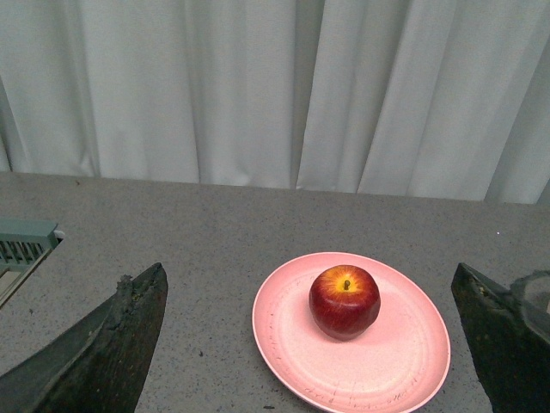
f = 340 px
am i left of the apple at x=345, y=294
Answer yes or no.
Yes
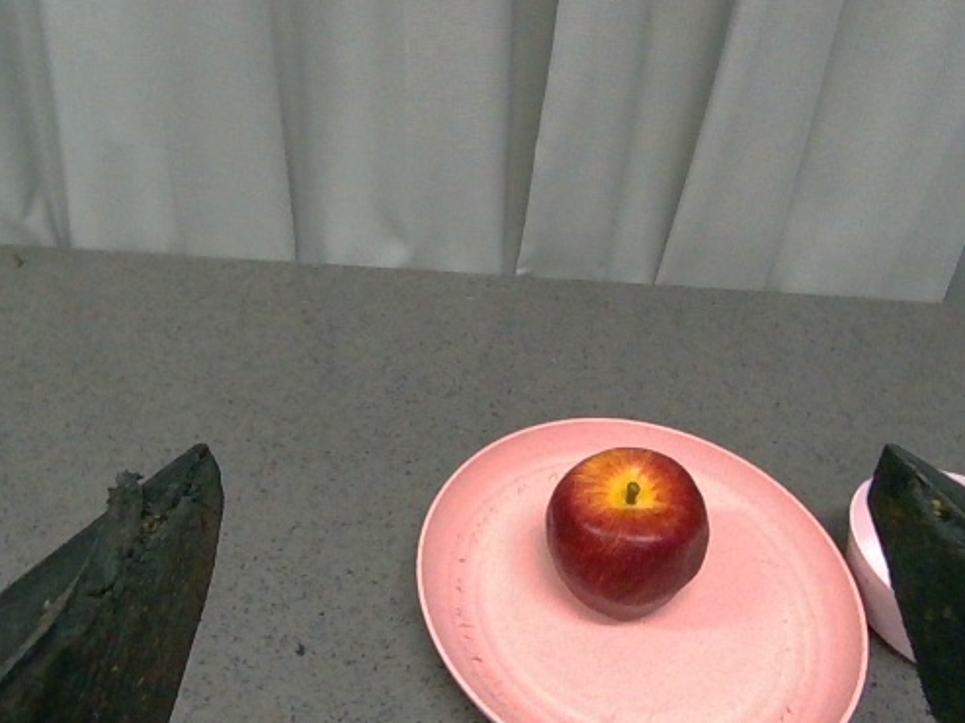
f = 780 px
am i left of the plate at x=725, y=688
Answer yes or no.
Yes
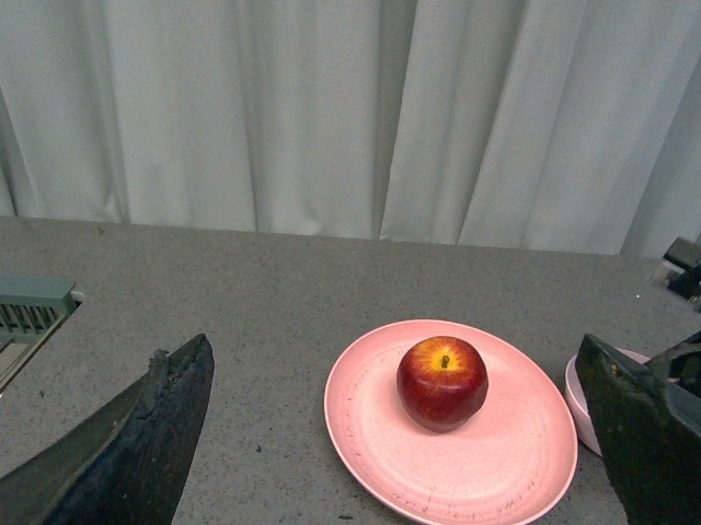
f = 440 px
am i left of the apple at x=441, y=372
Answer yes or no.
Yes
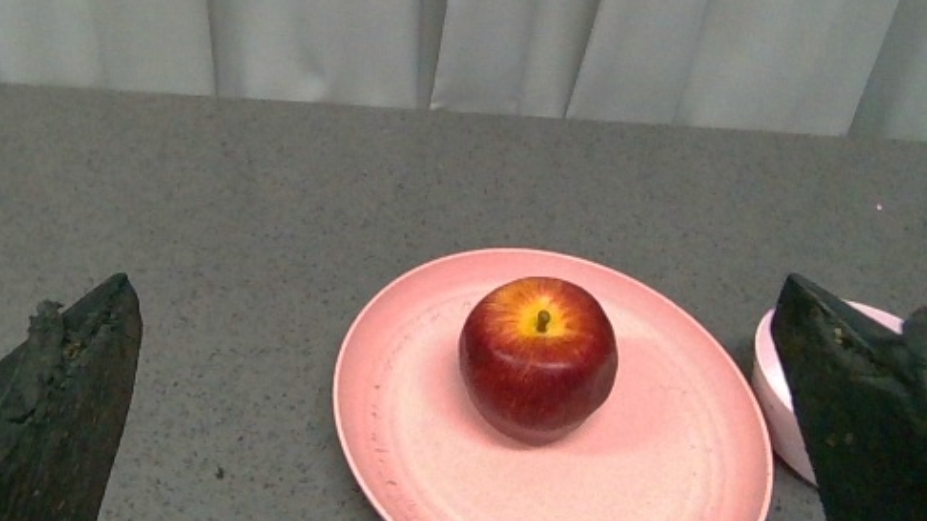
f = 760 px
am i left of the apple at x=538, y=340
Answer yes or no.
Yes
